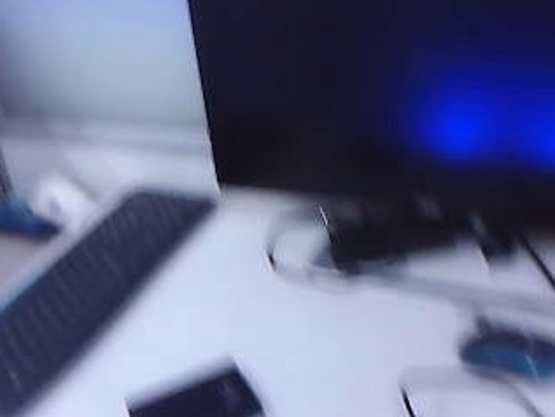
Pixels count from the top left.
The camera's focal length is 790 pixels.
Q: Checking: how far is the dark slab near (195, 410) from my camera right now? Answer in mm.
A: 786 mm.
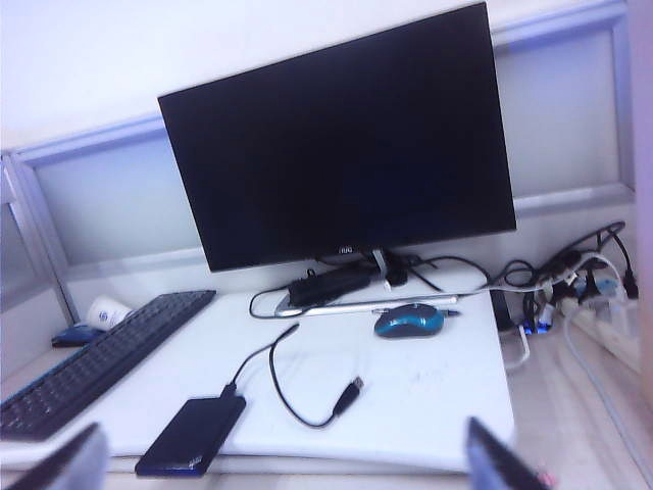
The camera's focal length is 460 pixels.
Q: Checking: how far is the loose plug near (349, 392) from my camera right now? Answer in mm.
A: 528 mm.
